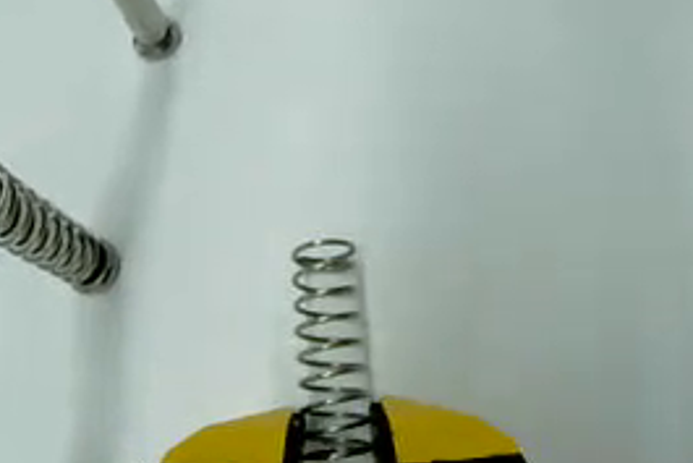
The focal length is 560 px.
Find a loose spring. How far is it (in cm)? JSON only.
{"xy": [328, 336], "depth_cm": 13.4}
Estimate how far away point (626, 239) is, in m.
0.135
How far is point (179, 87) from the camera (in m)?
0.174
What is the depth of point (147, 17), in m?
0.169
